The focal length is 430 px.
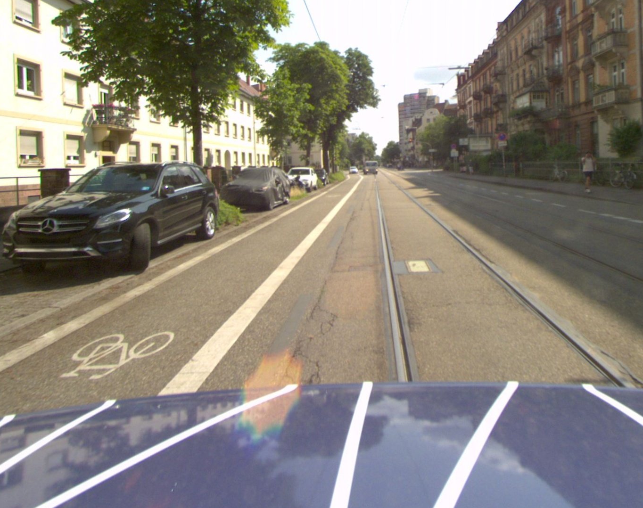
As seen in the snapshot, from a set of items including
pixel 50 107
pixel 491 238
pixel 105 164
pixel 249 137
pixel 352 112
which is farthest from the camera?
pixel 249 137

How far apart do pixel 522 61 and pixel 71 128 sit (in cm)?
4370

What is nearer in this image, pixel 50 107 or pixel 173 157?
pixel 50 107

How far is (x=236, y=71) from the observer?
12300 mm

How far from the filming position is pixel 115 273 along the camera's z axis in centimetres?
724

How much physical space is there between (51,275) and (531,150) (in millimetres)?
30365

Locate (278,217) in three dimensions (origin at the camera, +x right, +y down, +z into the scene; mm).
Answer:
(-1439, -1366, 15450)

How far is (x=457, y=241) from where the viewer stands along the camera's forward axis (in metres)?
8.68

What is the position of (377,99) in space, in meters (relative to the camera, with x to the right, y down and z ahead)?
(6.17, -16.83, 44.43)

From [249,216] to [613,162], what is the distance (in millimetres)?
21021

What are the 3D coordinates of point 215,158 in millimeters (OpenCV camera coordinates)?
(-9638, -8934, 40109)

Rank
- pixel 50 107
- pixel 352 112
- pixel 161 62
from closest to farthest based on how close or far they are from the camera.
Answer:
1. pixel 161 62
2. pixel 50 107
3. pixel 352 112

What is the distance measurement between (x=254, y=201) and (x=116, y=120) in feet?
43.7

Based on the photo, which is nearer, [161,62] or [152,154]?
[161,62]

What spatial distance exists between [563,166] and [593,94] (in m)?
9.12

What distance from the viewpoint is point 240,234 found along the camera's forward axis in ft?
38.4

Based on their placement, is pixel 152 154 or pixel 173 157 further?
pixel 173 157

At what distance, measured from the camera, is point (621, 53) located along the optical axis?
2427cm

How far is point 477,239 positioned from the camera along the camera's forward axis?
870 centimetres

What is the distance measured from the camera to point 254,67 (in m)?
13.8

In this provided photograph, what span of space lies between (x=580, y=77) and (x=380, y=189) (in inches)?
823

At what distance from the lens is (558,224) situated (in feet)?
32.5

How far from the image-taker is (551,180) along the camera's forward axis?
25320 millimetres
